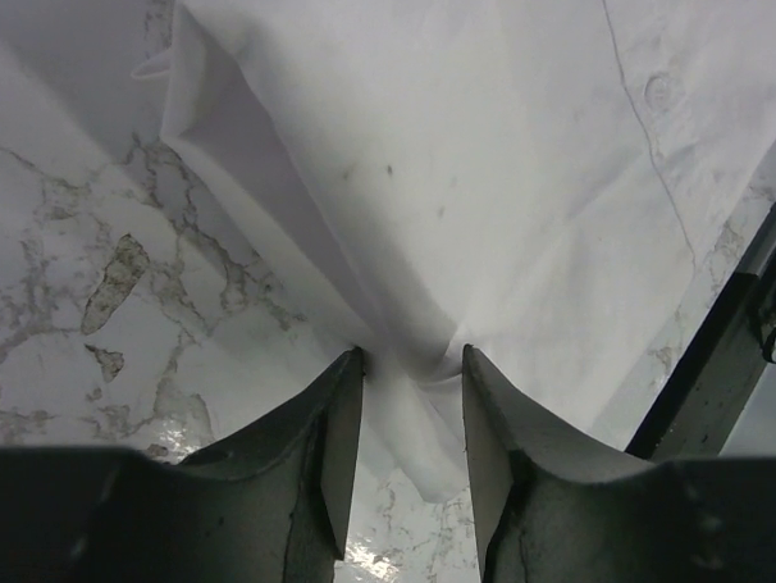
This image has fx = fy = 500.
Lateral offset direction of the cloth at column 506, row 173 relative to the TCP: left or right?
right
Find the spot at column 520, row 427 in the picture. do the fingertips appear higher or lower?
higher
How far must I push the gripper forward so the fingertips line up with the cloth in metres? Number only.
0.044
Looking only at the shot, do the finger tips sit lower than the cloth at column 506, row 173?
yes
